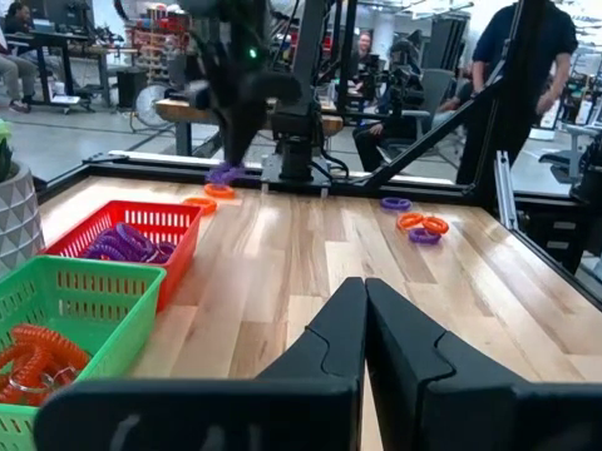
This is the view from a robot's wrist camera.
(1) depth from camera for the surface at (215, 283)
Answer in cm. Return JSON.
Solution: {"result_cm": 44.6}
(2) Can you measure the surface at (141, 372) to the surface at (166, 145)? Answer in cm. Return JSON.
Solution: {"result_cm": 339.6}
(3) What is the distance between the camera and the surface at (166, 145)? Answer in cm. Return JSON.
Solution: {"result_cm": 347.4}
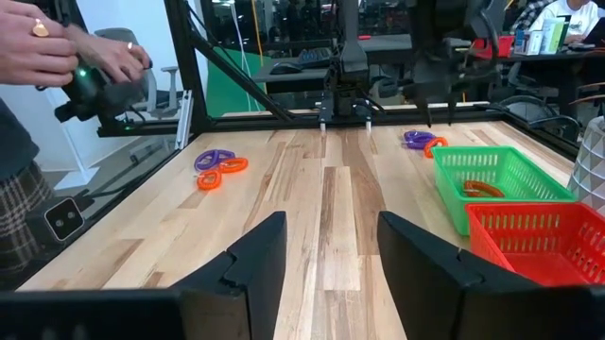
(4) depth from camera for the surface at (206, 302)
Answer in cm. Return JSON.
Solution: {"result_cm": 4.1}
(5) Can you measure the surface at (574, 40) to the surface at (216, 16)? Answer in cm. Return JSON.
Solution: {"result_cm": 320.3}
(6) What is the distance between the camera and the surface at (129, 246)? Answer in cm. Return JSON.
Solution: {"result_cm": 38.1}
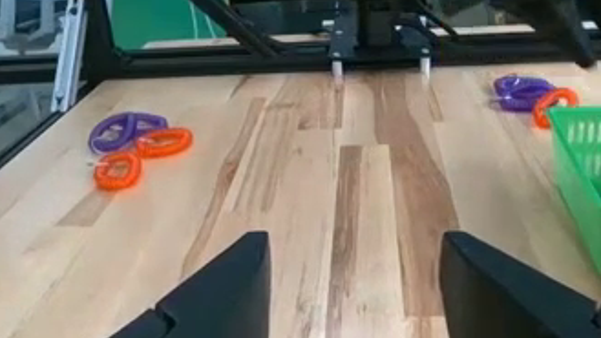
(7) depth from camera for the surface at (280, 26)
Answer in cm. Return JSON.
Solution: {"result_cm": 113.6}
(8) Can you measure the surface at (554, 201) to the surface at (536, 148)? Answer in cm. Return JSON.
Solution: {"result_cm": 9.0}
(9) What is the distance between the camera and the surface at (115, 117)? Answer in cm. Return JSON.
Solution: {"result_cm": 63.8}
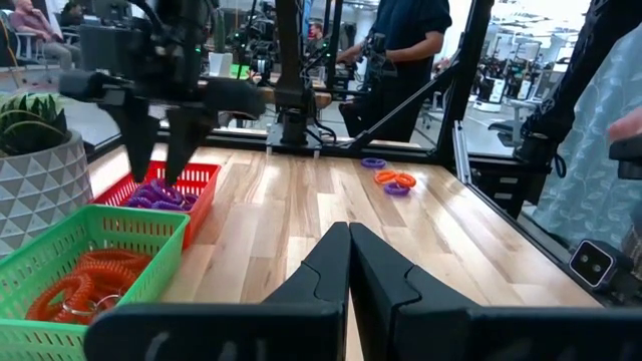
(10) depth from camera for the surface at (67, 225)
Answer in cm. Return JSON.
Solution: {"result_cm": 30.8}
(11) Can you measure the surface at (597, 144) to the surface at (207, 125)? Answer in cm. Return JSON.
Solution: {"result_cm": 286.3}
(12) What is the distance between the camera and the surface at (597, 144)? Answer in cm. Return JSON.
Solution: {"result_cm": 229.3}
